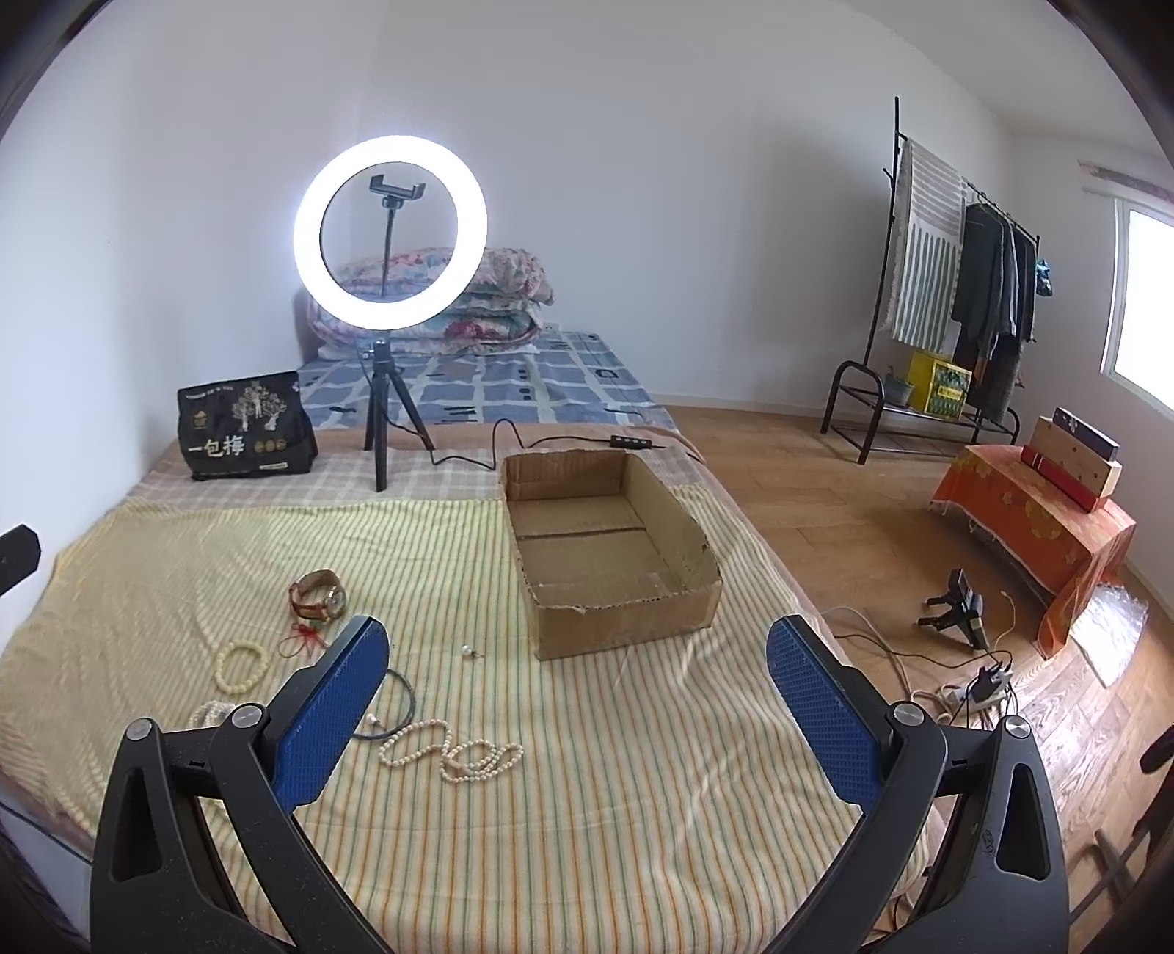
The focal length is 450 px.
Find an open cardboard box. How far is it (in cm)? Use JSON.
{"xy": [610, 544], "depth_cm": 49.3}
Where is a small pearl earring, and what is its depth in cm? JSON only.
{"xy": [468, 650], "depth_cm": 35.0}
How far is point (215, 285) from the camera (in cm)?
66.7
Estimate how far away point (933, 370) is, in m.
1.543
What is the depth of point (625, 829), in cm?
22.9
